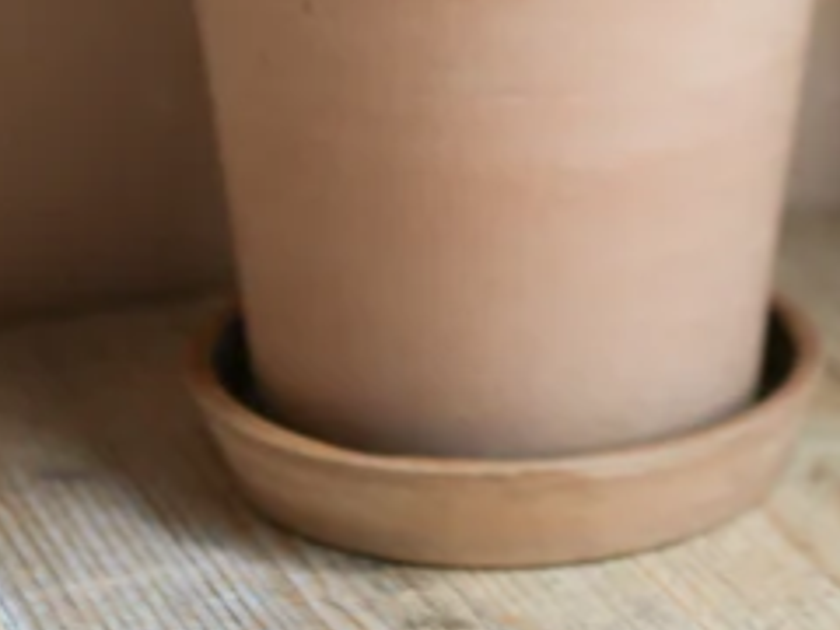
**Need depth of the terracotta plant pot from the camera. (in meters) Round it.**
about 0.86 meters

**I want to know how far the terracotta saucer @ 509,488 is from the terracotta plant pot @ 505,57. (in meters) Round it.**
about 0.09 meters

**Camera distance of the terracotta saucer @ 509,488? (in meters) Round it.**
about 0.87 meters

